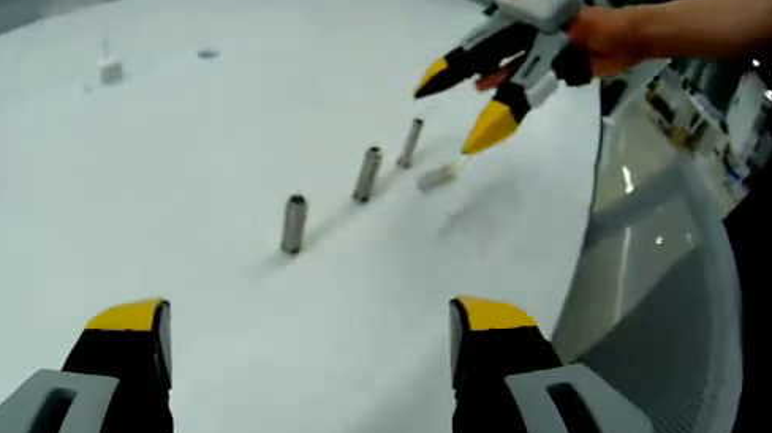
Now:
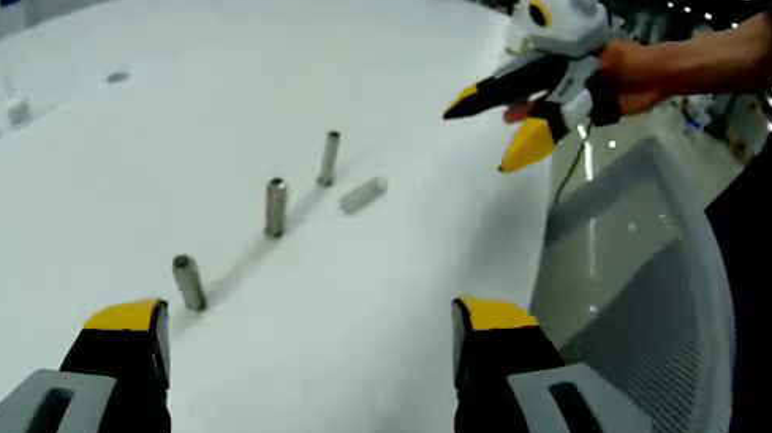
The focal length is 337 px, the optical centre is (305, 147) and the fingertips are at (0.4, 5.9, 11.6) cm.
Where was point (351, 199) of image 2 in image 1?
[426, 181]
